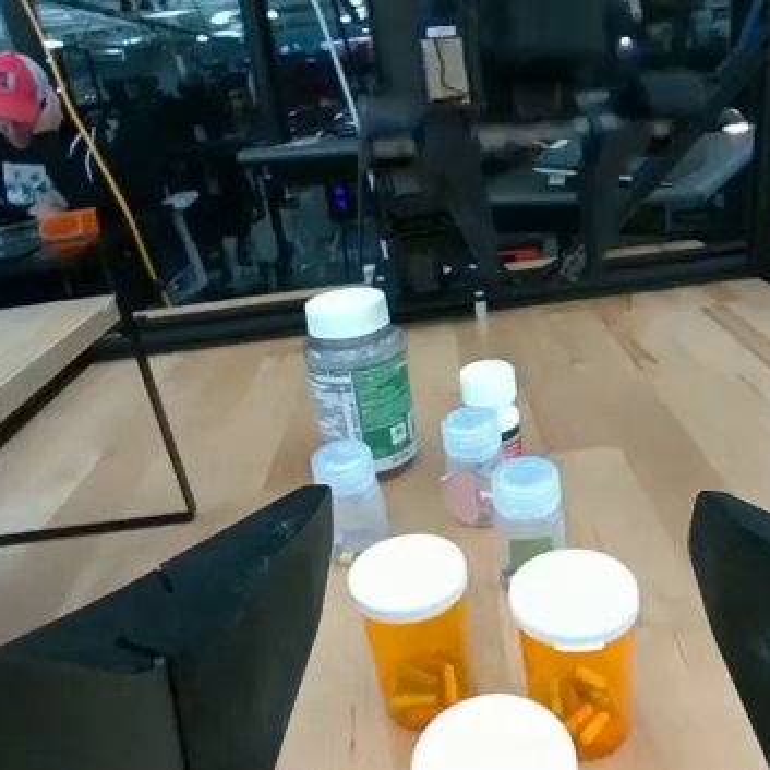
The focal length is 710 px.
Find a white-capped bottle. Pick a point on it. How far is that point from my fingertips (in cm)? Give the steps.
Where the fingertips would meet: at (516, 525), depth ≈ 11.0 cm
White-capped bottle: at (491, 740), depth ≈ 18.8 cm
Forward = object depth − fingertip depth = 18.8 − 11.0 = 7.8 cm
Right of the fingertips ≈ 0.1 cm
Down from the fingertips ≈ 7.2 cm
Distance = √(forward² + right² + down²) = √(7.8² + 0.1² + 7.2²) = 10.6 cm
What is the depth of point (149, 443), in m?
0.53
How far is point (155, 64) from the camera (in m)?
2.30
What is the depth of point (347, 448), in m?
0.36
